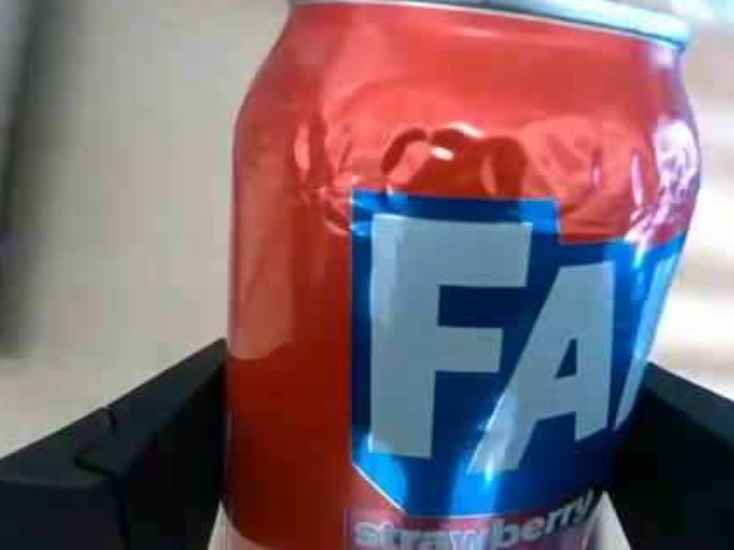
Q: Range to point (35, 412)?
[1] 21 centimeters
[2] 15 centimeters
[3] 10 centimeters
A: 1
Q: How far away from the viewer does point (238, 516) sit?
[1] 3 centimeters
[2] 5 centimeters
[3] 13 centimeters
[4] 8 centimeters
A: 4
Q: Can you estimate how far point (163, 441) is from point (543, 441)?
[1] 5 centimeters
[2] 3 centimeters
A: 1
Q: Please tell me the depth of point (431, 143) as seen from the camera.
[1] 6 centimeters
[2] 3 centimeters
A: 1
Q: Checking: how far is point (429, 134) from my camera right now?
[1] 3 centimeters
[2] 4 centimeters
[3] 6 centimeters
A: 3
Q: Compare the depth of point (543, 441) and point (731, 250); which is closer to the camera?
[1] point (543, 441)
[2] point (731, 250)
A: 1
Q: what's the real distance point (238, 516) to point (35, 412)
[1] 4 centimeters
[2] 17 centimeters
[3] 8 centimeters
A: 2
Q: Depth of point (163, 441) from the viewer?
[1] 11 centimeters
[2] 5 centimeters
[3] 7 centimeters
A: 3
